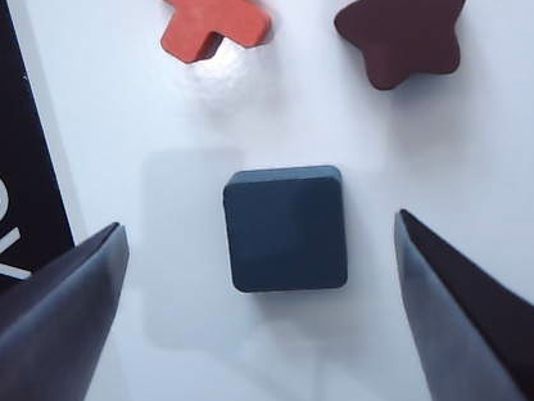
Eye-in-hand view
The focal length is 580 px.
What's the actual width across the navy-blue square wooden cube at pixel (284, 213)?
About 33 millimeters, judging by the image.
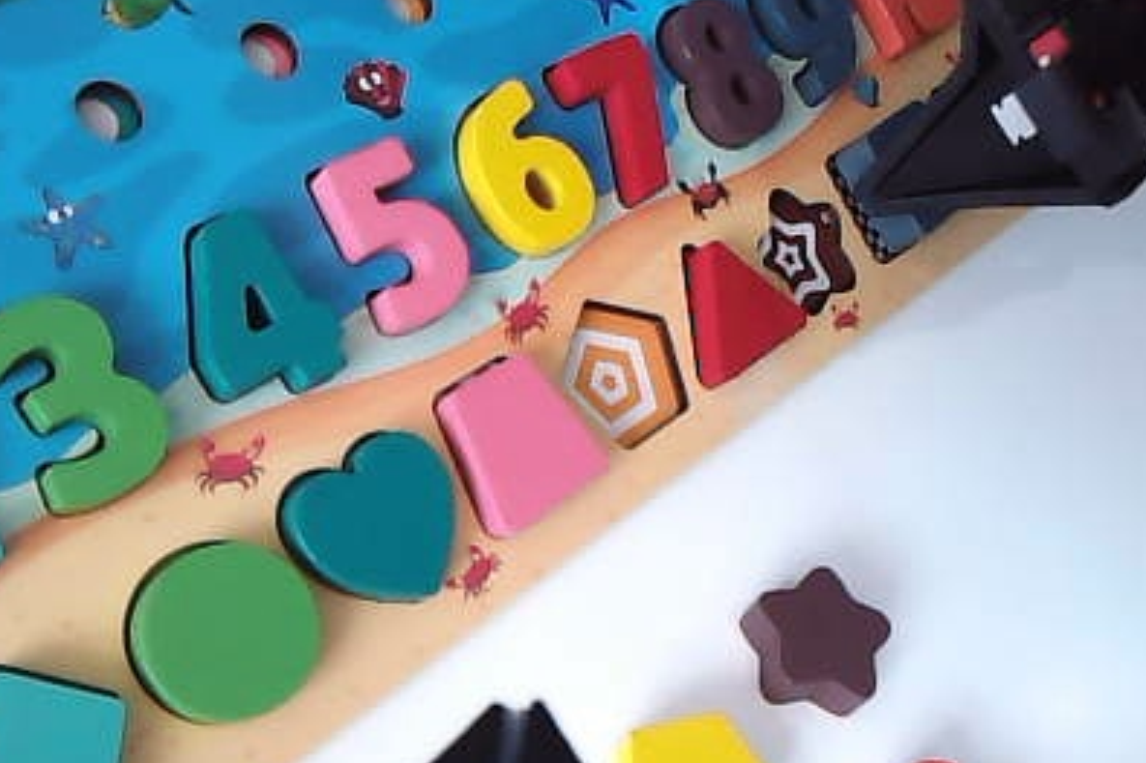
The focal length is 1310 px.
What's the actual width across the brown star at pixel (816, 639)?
About 34 millimeters, judging by the image.
